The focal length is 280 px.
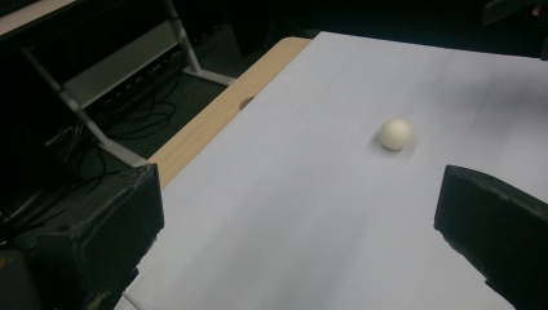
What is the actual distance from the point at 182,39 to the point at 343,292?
72.86 inches

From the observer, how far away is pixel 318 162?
1.272ft

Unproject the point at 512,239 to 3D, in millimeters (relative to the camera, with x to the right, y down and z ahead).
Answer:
(49, 17, 57)

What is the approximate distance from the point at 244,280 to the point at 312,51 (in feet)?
1.517

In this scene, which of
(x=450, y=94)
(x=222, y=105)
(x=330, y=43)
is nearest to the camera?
(x=450, y=94)

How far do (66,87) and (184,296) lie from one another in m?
1.534

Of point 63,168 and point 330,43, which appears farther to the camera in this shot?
point 63,168

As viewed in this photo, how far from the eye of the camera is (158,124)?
1682mm

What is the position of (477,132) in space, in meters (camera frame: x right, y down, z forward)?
(0.272, -0.030, 0.372)

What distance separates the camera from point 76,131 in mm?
1747

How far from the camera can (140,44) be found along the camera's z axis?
5.318ft

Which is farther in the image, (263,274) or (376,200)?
(376,200)

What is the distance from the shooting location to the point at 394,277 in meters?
0.277

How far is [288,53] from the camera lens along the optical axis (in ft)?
2.062

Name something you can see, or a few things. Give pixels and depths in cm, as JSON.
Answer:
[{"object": "ball", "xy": [394, 134], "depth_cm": 35.2}]

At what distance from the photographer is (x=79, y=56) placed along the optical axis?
151.6 cm

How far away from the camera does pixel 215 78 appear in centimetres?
187.5

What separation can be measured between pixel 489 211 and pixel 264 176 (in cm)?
33.3
